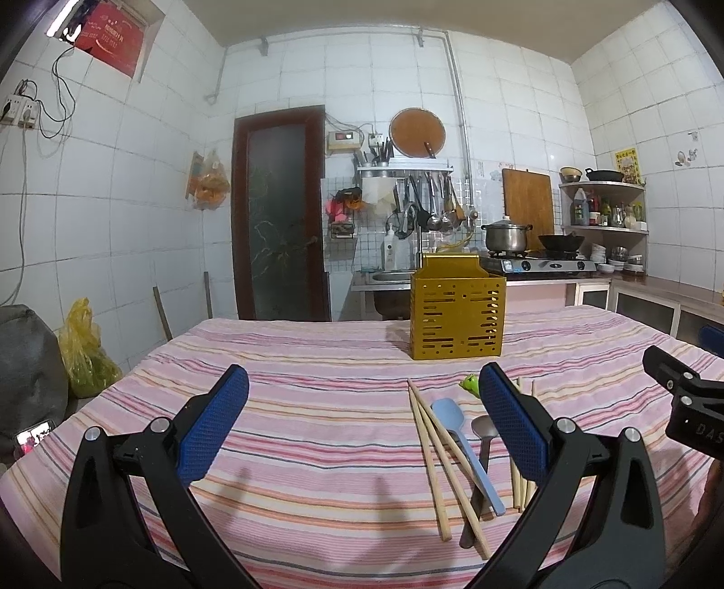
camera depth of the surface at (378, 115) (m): 1.60
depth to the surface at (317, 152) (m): 1.65
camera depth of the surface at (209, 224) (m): 1.72
